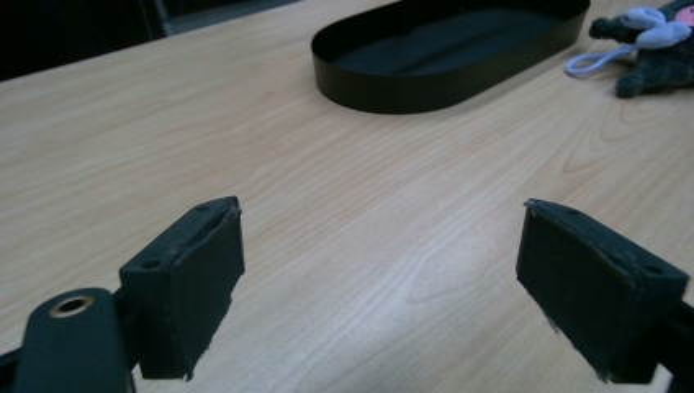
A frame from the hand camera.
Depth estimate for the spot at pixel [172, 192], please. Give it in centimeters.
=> I'd say 22 cm.
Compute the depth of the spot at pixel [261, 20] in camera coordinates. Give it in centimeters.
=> The depth is 46 cm.
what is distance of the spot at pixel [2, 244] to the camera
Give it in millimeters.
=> I'd estimate 193 mm.
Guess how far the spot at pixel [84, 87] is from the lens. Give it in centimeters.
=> About 34 cm.
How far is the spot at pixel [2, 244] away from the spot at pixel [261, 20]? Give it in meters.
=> Best guess: 0.38 m.
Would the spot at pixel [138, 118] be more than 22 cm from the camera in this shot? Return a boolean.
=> true
